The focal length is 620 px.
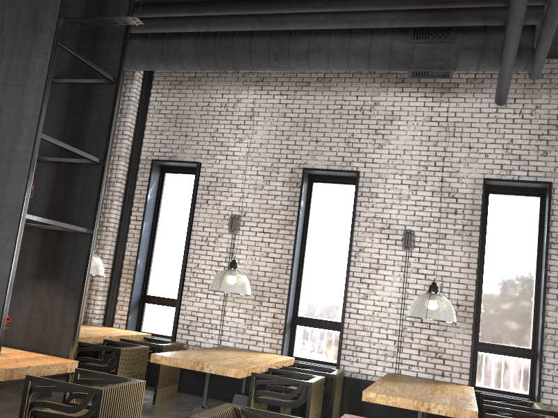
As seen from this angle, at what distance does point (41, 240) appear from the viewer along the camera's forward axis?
550 centimetres

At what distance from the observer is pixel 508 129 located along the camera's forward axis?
26.6 ft

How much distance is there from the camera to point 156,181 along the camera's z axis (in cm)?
957

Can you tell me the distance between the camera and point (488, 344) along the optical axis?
800cm

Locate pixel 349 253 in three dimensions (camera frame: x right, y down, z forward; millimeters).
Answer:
(945, 597, 8348)

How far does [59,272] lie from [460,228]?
507 cm

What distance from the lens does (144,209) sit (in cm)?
932

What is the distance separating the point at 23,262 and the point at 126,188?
401 centimetres

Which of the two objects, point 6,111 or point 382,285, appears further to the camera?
point 382,285

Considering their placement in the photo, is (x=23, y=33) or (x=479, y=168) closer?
(x=23, y=33)

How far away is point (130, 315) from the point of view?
9115mm

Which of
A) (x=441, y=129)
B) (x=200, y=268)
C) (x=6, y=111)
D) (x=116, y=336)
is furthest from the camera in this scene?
(x=200, y=268)

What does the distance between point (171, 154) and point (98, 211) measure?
4.16 m

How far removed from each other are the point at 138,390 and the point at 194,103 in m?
5.64

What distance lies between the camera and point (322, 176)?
352 inches

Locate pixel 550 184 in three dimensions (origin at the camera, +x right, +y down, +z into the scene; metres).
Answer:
(3.36, -0.30, 7.81)

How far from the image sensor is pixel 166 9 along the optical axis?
6.94 metres

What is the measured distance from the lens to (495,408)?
244 inches

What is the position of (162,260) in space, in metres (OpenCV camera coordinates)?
(-1.82, 0.81, 9.50)

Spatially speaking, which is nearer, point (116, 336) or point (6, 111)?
point (6, 111)

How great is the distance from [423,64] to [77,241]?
4.24 metres

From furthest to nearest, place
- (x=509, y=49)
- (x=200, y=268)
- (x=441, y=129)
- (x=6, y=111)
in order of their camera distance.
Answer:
(x=200, y=268)
(x=441, y=129)
(x=509, y=49)
(x=6, y=111)

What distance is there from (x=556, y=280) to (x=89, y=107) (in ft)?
19.1
